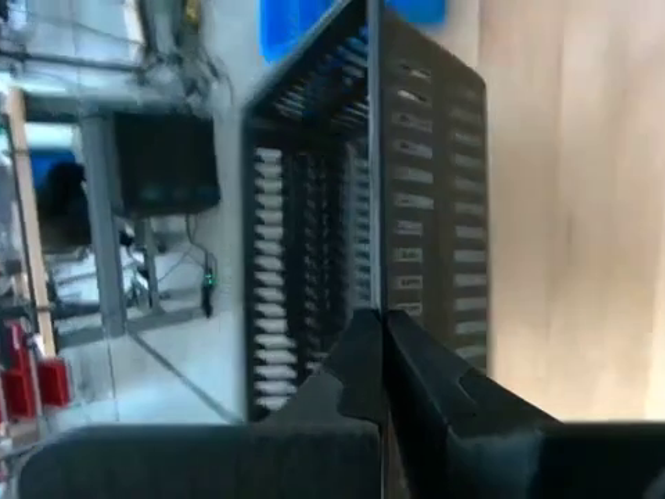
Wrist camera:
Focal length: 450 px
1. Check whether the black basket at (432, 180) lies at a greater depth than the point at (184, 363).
no
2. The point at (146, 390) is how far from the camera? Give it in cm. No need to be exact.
approximately 360cm
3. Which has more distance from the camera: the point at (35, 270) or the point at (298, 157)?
the point at (35, 270)
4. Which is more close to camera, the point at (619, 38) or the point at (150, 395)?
the point at (619, 38)
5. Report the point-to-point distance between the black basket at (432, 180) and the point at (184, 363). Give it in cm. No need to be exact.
approximately 321cm
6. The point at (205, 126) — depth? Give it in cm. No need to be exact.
approximately 231cm
